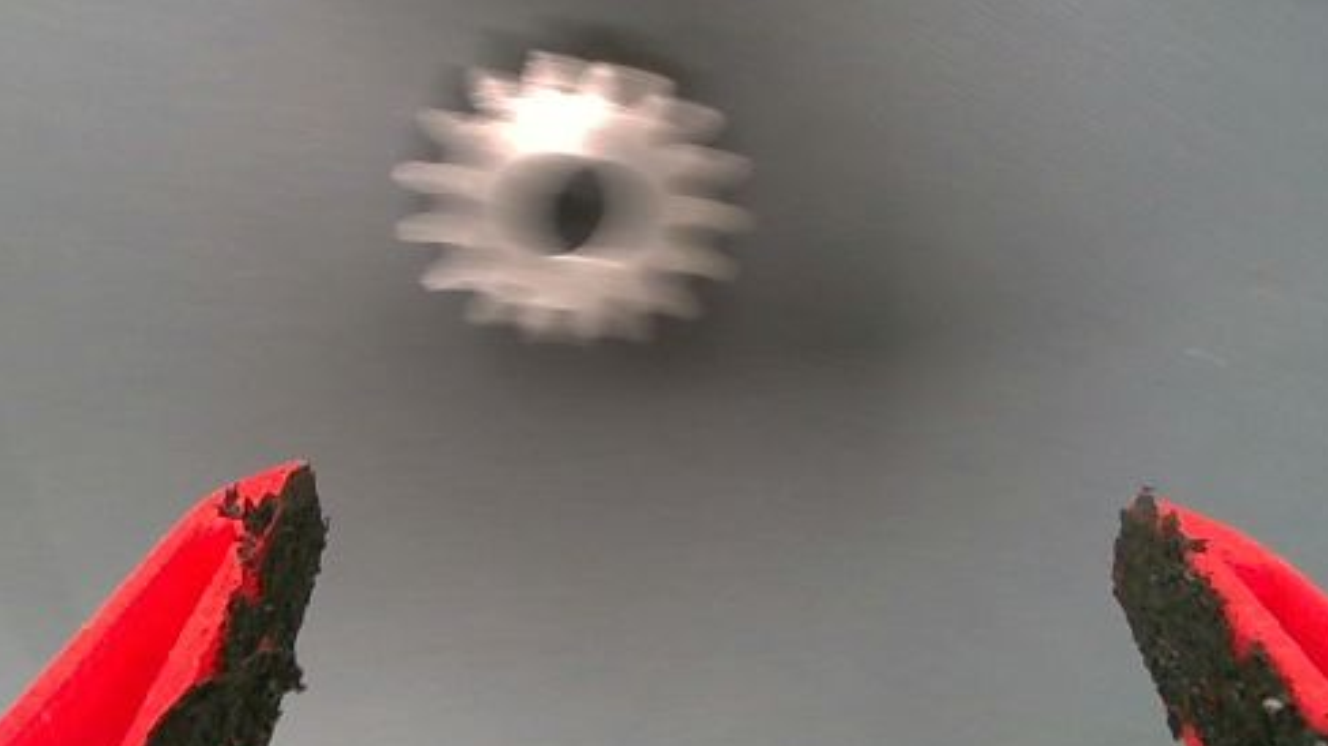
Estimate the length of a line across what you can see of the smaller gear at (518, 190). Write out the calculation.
Real span ≈ 5.6 cm
Opposite edges: (399, 169), (739, 231)
Span in pixels = sqrt((739 - 399)^2 + (231 - 169)^2) = 346 px
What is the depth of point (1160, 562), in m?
0.090
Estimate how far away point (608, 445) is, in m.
0.192
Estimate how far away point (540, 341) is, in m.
0.181
